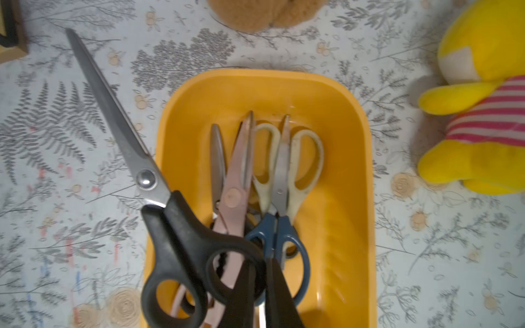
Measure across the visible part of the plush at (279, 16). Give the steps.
Actual size ≈ 10.3 cm
Edges: (218, 16), (313, 16)
Size in the image = 313 - 218 = 95 px
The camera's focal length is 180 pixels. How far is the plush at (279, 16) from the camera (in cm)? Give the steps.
Depth = focal length · actual size / size in the image = 180 · 10.3 / 95 = 19.5 cm
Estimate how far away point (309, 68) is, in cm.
21.5
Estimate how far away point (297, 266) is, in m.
0.19
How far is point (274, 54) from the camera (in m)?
0.22
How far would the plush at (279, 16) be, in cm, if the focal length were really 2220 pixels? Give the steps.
Depth = focal length · actual size / size in the image = 2220 · 10.3 / 95 = 240.7 cm
